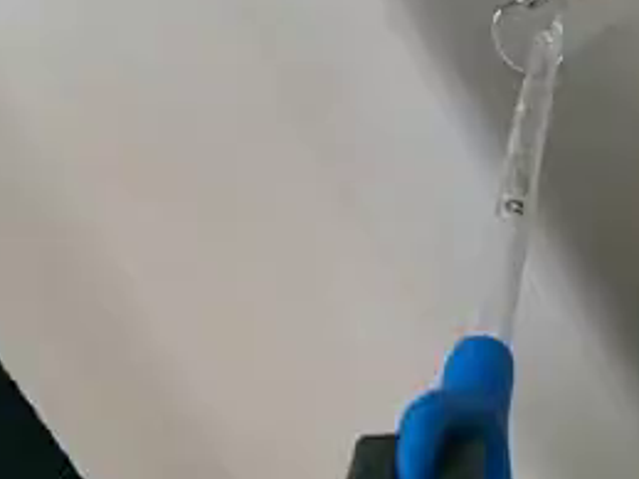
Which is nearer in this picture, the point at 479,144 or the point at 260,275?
the point at 479,144

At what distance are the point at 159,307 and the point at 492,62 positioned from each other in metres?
0.533

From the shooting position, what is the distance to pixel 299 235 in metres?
0.845

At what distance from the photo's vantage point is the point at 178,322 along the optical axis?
1033 millimetres

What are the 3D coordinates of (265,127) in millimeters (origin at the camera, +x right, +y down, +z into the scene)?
(-43, -94, 804)

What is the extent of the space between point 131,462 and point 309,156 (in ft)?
2.042

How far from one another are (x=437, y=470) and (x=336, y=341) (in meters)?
0.748

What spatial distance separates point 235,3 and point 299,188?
0.532ft

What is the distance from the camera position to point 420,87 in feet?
2.228

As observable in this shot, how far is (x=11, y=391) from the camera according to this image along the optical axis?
4.475 feet

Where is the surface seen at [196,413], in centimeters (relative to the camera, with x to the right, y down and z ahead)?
(-12.9, 18.7, 110.2)

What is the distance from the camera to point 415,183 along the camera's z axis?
72.8cm

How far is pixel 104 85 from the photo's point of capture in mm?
914

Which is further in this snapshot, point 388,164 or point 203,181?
point 203,181

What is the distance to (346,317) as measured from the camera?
2.817 feet

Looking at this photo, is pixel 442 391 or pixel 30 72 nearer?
pixel 442 391

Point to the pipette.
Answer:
(531, 146)

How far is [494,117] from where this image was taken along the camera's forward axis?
650 mm
